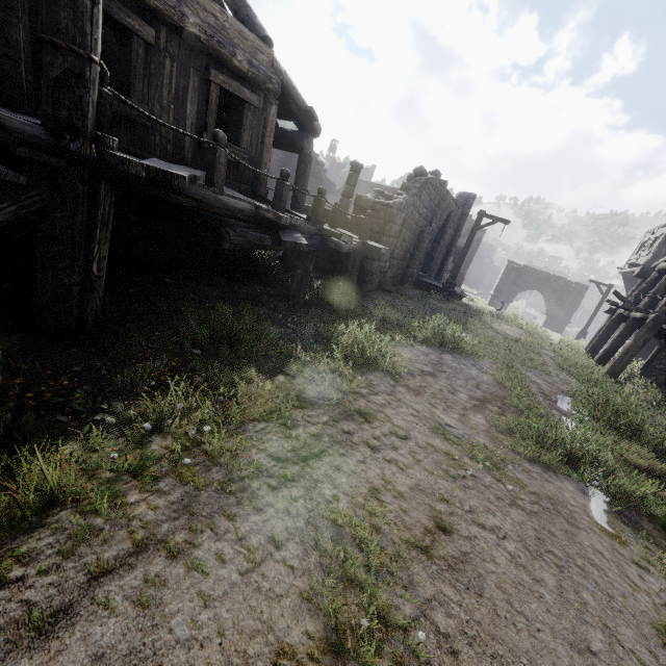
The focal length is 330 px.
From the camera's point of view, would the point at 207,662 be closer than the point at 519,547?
Yes

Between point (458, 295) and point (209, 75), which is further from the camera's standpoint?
point (458, 295)

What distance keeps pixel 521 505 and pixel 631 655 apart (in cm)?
121

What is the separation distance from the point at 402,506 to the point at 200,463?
175 centimetres

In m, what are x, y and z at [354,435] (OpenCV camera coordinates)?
(0.23, 1.11, 3.61)

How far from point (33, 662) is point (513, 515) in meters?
3.52

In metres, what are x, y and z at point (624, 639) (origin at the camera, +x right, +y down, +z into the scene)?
(2.07, 2.18, 2.37)

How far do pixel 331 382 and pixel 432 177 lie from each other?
12.5 m

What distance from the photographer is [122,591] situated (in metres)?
1.71

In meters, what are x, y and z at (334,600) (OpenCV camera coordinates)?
(0.01, 1.63, 2.03)

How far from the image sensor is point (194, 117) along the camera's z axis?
6531 mm

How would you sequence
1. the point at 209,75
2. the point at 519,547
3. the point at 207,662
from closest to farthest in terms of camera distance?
the point at 207,662 < the point at 519,547 < the point at 209,75

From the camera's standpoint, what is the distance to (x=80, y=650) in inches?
57.6

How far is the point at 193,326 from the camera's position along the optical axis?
15.7 ft

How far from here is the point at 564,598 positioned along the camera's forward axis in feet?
8.22

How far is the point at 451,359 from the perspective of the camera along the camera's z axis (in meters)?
7.27

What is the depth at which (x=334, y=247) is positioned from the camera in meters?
7.46

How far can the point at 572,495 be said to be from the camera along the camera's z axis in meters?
3.82

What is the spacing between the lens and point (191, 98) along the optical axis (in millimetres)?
6379

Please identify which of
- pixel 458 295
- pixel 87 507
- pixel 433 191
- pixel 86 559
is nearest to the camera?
pixel 86 559

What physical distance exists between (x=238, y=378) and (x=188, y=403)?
582 millimetres

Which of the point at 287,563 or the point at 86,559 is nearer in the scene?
the point at 86,559

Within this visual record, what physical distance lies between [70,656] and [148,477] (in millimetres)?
1048
